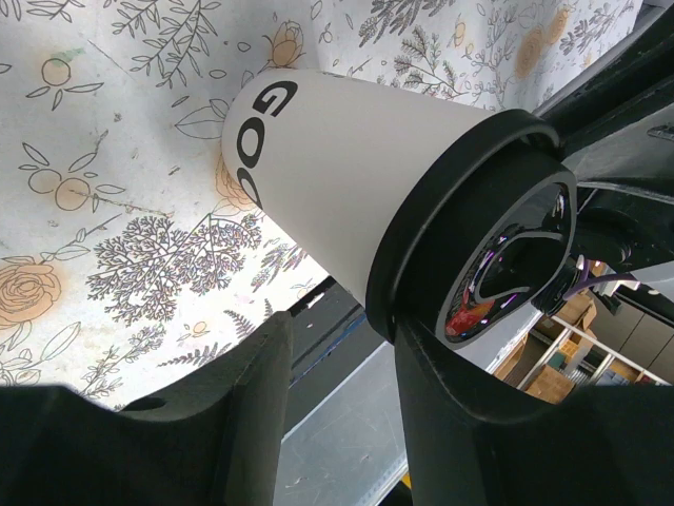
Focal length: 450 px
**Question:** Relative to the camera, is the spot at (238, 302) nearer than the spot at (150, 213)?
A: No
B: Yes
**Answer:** A

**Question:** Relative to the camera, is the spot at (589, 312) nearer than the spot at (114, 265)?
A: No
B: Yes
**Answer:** A

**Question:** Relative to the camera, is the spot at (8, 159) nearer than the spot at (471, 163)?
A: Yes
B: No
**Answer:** B

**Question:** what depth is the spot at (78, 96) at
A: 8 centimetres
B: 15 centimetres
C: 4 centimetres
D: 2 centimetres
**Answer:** B

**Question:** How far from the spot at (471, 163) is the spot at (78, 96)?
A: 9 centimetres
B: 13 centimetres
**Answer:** B

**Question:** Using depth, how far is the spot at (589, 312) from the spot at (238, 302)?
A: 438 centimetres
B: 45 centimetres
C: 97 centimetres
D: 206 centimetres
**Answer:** A

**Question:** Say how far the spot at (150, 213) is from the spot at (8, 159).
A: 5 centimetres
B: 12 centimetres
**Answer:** A

